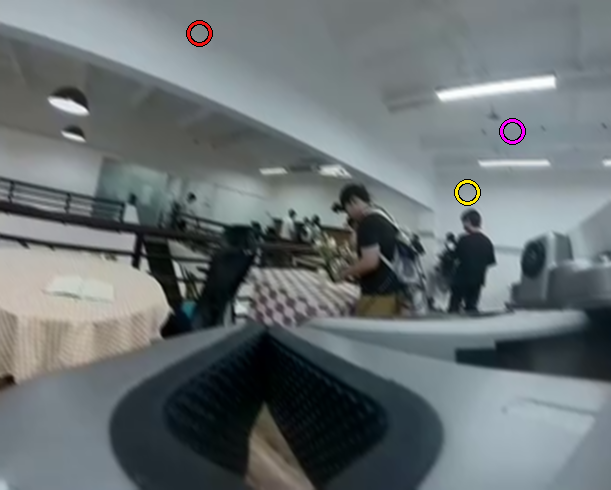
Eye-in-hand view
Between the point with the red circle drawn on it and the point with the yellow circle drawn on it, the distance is 6.81 m.
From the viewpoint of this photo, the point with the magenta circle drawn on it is 4.62 m away.
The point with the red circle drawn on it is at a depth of 2.00 m.
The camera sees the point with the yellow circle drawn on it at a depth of 6.43 m.
